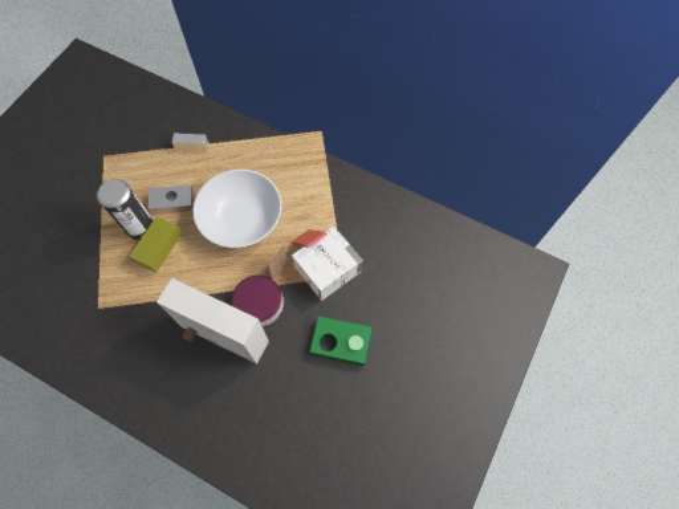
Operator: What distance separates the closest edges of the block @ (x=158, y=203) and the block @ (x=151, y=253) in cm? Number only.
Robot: 2.1
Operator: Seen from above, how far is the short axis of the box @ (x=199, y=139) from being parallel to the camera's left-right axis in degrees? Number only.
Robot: 88
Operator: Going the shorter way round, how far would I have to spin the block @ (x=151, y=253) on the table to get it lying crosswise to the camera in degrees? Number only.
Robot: 65
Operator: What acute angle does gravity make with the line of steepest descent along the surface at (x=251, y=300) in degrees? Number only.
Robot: 90
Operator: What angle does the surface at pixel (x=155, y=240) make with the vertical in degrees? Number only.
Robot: 90
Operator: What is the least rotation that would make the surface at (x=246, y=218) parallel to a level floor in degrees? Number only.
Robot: 0
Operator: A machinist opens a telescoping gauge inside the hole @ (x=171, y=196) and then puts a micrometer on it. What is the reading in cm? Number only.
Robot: 2.2
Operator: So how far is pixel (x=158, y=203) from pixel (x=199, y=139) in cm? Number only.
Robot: 14.9
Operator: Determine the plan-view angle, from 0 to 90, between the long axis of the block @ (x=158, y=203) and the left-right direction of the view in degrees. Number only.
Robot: 6
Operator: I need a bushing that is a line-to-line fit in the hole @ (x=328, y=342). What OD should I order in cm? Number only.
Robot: 3.0
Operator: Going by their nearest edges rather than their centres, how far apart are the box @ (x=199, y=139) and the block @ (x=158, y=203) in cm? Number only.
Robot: 8.5
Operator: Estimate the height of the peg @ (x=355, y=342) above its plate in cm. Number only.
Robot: 0.8
